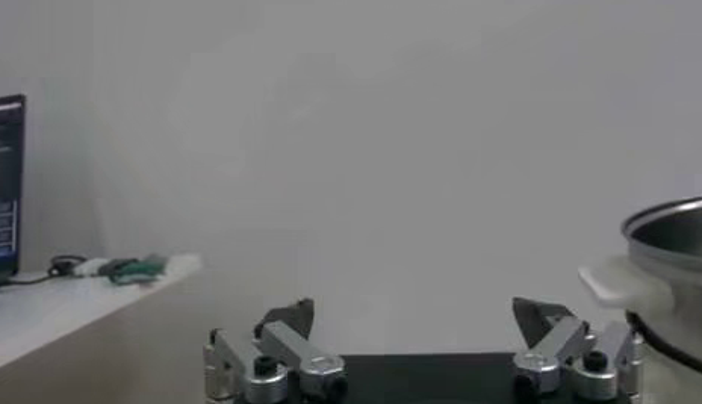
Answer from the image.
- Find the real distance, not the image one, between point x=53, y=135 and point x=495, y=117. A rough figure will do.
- Around 68 cm, point to point.
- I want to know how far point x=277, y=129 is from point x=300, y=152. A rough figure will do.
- Straight line: 5 cm.
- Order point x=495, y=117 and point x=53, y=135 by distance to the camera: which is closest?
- It's point x=495, y=117.
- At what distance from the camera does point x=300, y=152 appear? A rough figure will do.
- It's roughly 72 cm from the lens.
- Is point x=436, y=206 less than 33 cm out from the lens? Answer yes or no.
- No
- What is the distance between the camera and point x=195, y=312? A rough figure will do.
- Looks like 79 cm.
